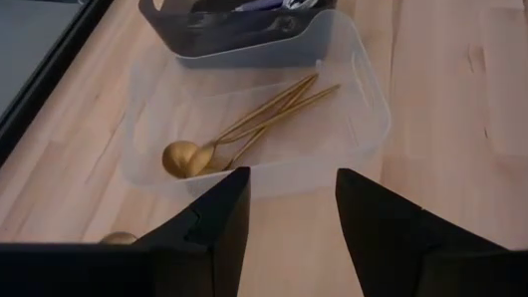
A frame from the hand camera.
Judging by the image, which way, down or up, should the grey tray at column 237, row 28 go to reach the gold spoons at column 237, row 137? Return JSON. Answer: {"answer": "down"}
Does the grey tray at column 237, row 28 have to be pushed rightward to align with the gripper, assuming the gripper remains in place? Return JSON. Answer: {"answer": true}
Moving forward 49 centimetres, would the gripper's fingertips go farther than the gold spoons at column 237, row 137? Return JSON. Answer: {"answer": true}
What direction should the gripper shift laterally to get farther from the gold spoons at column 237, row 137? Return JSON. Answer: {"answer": "right"}
